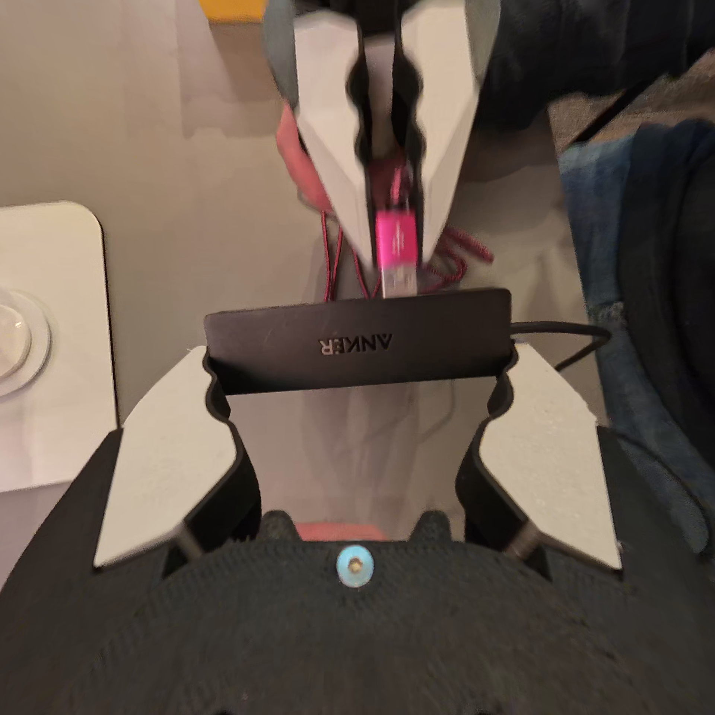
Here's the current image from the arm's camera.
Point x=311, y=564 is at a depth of 4.9 cm.
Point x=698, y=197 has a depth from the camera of 25.7 cm.
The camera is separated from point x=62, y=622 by 4.6 cm.
